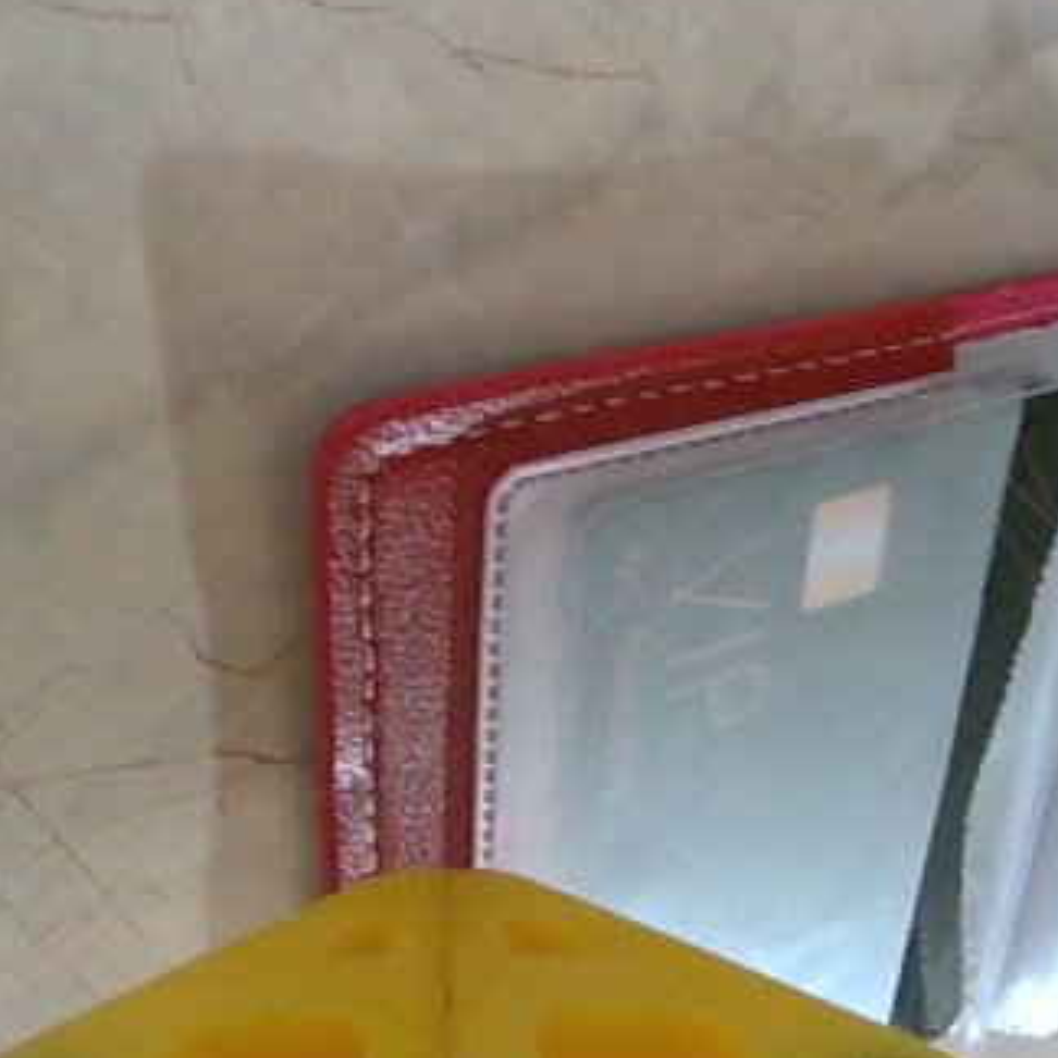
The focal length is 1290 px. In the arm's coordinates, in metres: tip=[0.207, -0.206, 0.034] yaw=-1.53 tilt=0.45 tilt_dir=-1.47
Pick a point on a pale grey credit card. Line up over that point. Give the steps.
Pale grey credit card: pixel (801, 680)
Where the gripper would land: (367, 814)
Offset right in the picture ≈ 0.042 m
Offset up in the picture ≈ 0.002 m
Picture right, in the arm's axes = (cos(yaw), sin(yaw)) = (cos(-1.53), sin(-1.53)) = (0.041, -0.999)
Picture up, in the arm's axes = (-sin(yaw), cos(yaw)) = (0.999, 0.041)
Move = offset right × picture right + offset up × picture up = 0.042 × (0.041, -0.999) + 0.002 × (0.999, 0.041) = (0.004, -0.042) m
New position = tip + move = (0.207, -0.206) + (0.004, -0.042) = (0.211, -0.248) m
Distance to move = √(0.004² + (-0.042)²) = 0.042 m
Lined up before the move (within 0.02 m)? 0.042 ≥ 0.02, so no
